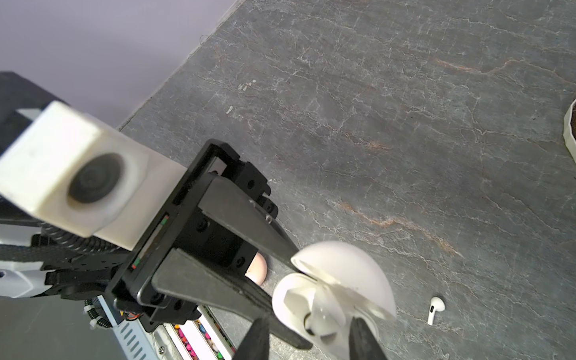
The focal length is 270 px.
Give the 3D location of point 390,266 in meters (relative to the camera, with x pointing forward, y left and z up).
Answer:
(0.351, -0.139, -0.109)

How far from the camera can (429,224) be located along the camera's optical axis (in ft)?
1.15

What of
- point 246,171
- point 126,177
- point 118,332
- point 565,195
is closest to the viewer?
point 126,177

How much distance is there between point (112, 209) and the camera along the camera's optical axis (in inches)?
4.51

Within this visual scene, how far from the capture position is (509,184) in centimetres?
33.6

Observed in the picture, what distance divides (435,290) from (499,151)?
0.657 feet

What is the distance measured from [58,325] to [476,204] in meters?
0.67

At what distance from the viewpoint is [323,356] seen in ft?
1.13

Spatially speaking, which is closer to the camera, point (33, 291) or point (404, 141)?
point (33, 291)

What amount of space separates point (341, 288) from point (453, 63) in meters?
0.44

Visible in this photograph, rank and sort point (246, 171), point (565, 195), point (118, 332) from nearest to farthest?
point (246, 171) < point (565, 195) < point (118, 332)

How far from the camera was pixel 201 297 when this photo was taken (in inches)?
5.10

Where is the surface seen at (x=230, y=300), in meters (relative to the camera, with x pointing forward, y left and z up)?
(0.127, 0.027, -0.053)

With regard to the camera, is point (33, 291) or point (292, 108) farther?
point (292, 108)

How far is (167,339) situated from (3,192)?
404 millimetres

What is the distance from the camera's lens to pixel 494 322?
30.1 centimetres

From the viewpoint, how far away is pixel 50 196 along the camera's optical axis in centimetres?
8.3

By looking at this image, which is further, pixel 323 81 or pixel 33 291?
pixel 323 81

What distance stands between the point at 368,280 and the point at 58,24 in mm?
585

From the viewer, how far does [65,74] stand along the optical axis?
0.49 meters

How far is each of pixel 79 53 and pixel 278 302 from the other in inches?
22.39

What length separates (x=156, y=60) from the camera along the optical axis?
57.2 cm

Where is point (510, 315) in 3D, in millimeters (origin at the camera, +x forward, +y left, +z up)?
(298, -265, -150)
